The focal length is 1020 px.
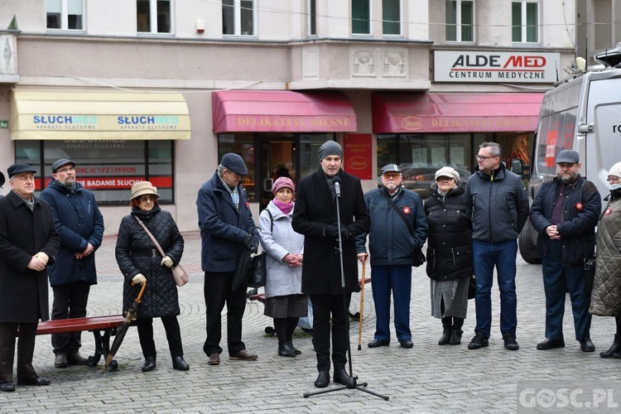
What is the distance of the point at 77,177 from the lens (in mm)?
23562

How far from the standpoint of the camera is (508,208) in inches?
374

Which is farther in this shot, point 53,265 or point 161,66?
point 161,66

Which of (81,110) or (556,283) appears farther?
(81,110)

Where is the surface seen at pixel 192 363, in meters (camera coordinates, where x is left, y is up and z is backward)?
(1.06, -1.40, -9.15)

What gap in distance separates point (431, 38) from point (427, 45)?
3.45ft

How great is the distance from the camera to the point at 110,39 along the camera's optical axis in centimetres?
2342

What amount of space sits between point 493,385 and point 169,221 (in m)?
3.13

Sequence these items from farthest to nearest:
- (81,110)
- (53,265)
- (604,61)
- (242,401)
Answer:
(81,110) > (604,61) > (53,265) > (242,401)

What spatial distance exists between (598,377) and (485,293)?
68.0 inches

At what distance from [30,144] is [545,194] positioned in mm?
15759

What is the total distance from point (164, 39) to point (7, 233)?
16400 millimetres

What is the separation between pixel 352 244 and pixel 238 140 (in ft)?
56.3

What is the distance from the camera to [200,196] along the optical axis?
29.8ft

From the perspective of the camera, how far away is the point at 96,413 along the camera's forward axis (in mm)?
7270

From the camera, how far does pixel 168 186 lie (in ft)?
79.8

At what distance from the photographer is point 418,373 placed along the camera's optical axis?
8.48m

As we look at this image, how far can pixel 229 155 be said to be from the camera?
9.13m

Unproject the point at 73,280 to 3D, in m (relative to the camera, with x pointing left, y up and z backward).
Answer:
(2.13, -0.66, -9.15)

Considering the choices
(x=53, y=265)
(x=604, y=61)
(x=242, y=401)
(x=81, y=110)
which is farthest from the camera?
(x=81, y=110)

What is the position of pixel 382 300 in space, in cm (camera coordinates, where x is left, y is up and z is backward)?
(-69, -90, -979)

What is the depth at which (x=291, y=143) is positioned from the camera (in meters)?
25.5

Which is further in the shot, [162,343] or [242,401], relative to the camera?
[162,343]
